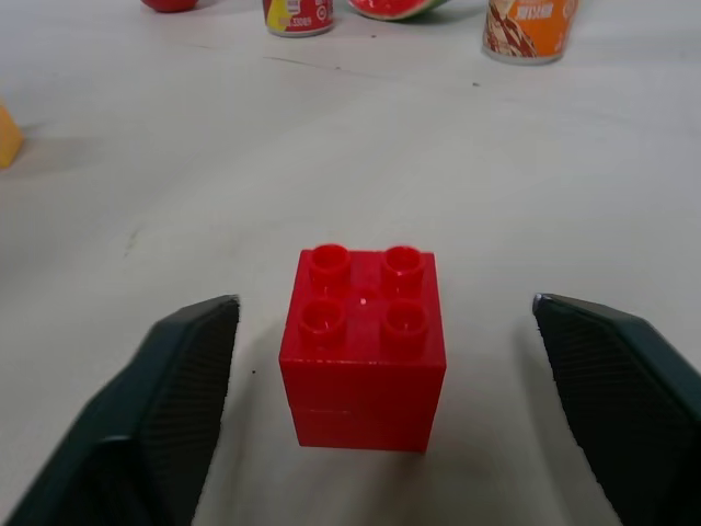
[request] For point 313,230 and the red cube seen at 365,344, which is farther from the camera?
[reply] point 313,230
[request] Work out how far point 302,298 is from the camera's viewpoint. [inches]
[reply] 3.7
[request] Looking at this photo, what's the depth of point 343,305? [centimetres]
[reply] 9.1
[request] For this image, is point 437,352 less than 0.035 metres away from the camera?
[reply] no
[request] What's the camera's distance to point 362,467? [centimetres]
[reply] 9.8
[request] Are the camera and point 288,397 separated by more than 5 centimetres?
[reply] yes
